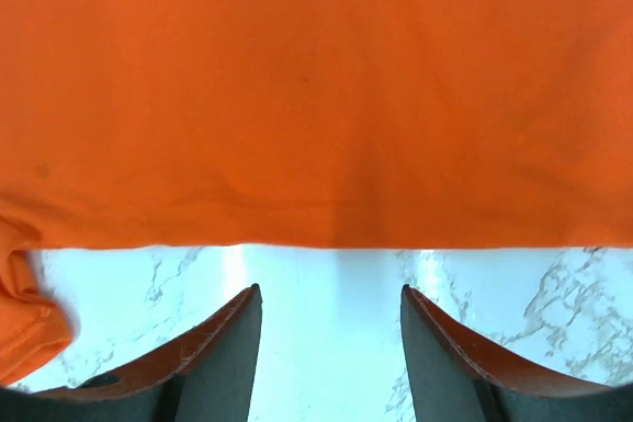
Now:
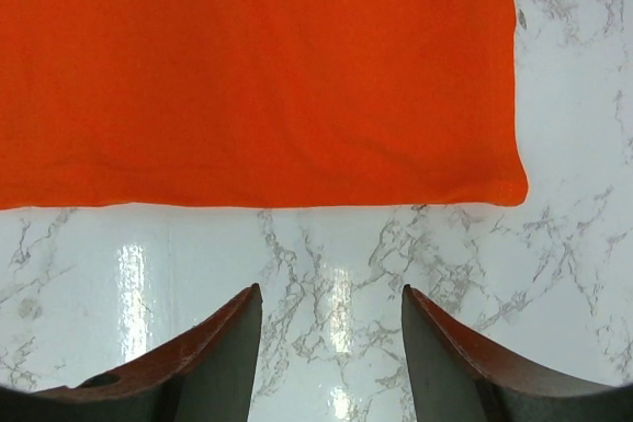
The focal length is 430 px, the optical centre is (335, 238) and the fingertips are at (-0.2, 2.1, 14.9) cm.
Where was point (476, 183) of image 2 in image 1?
out of view
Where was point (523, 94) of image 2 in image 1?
out of view
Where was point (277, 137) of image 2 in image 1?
[422, 167]
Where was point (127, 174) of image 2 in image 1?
[256, 212]
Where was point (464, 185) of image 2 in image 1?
out of view
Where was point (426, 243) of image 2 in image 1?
[598, 292]
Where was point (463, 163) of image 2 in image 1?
out of view
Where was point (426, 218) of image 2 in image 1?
[601, 262]
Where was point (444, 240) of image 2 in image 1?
[623, 289]
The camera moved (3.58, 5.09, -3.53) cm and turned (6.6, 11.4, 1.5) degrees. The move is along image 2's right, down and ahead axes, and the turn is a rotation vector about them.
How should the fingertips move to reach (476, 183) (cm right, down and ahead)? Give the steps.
In image 1: out of view, so can't triangulate
Depth by eye ≈ 27.8 cm
Right of the camera = (x - centre x) · depth / focal length = (476 - 335) · 27.8 / 430 = 9.1 cm
Down from the camera = (y - centre y) · depth / focal length = (183 - 238) · 27.8 / 430 = -3.6 cm
From the fingertips = (right, down, depth) - fingertips = (9.1, -3.6, 27.8) - (-0.2, 2.1, 14.9) = (9.3, -5.7, 12.9) cm
Would the fingertips close on that exact spot? no
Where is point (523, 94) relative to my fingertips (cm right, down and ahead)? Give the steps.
In image 1: out of view, so can't triangulate
Depth by eye ≈ 29.7 cm
Right of the camera ≈ 13.1 cm
Down from the camera ≈ -10.1 cm
From the fingertips = (right, down, depth) - fingertips = (13.1, -10.1, 29.7) - (-0.2, 2.1, 14.9) = (13.3, -12.2, 14.8) cm
Would the fingertips close on that exact spot? no
